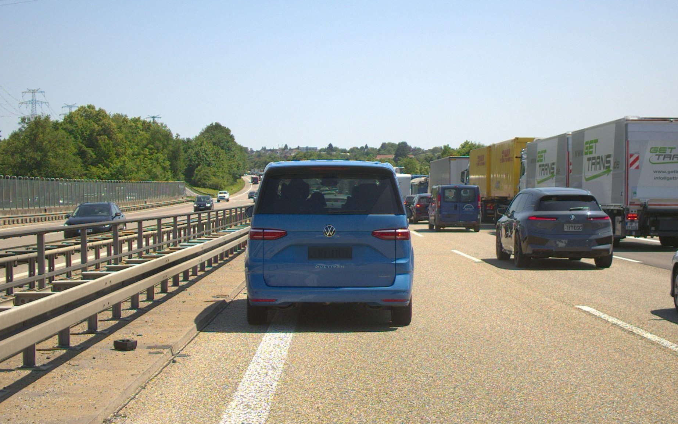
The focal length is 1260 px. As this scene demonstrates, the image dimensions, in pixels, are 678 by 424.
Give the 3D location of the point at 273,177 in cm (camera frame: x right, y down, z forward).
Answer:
(-71, -37, 1360)

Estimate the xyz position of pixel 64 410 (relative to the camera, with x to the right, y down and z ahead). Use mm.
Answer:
(-1804, 1298, 8282)

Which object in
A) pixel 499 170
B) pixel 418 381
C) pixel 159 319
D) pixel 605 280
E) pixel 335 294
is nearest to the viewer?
pixel 418 381

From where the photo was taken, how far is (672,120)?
34.4 m

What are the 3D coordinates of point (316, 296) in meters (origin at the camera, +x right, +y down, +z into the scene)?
(-0.23, 0.89, 13.33)

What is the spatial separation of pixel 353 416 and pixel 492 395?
1367 mm

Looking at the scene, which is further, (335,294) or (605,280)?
(605,280)

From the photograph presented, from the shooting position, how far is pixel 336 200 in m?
13.5

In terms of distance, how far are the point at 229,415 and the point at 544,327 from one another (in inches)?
258

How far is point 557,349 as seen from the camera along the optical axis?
12376mm

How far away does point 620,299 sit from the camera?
60.7ft

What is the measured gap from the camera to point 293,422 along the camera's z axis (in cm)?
828

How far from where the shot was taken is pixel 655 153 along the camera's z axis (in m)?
34.3

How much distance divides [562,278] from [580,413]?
14.4m

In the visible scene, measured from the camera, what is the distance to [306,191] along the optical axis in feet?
48.8

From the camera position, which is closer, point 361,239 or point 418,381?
point 418,381

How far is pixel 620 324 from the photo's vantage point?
14901 mm

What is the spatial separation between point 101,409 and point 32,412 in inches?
17.8

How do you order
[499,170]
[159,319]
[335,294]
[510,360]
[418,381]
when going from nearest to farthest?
1. [418,381]
2. [510,360]
3. [335,294]
4. [159,319]
5. [499,170]

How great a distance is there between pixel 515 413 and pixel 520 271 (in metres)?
16.8

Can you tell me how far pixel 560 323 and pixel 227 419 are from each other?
730cm

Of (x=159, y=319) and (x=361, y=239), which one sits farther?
(x=159, y=319)

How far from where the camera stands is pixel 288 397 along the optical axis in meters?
9.40
